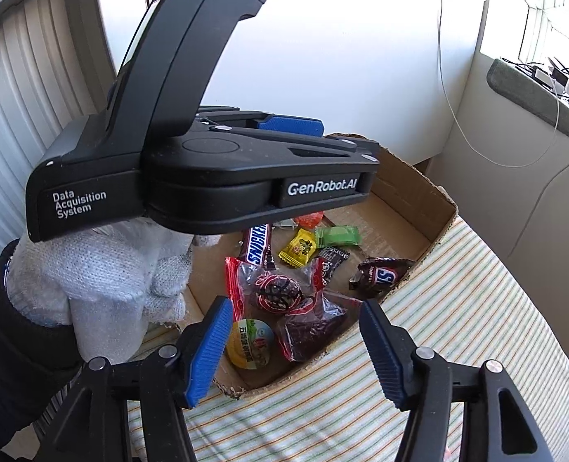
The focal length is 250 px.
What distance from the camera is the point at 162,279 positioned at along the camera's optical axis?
10.6 centimetres

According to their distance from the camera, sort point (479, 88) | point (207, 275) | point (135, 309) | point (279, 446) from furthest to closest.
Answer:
point (479, 88) > point (207, 275) > point (279, 446) > point (135, 309)

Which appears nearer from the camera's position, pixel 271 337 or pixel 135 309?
pixel 135 309

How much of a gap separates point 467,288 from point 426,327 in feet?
0.236

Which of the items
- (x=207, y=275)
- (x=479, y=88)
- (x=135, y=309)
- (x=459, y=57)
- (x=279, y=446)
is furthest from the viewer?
(x=479, y=88)

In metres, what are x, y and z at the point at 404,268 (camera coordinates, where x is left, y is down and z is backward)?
(-0.086, 0.027, -0.166)

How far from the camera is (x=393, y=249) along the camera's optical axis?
0.799ft

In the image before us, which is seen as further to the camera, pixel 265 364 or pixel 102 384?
pixel 265 364

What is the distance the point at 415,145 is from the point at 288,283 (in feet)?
1.539

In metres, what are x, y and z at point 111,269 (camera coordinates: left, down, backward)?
(0.061, 0.013, -0.074)

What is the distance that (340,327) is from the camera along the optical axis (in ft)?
0.528

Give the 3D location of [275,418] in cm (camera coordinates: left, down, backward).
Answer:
(0.8, 14.3, -15.7)

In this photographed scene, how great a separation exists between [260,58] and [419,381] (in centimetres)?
27.9

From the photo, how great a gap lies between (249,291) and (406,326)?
0.142 m

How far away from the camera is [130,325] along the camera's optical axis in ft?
0.349

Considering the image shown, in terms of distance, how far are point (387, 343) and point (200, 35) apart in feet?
0.362

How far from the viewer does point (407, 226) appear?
0.261 metres

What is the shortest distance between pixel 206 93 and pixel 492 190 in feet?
2.050

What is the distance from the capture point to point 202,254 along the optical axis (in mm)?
246

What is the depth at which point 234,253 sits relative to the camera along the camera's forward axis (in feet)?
0.807

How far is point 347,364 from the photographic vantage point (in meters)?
0.182

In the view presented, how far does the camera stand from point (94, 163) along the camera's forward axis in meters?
0.045

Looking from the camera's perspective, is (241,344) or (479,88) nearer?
(241,344)
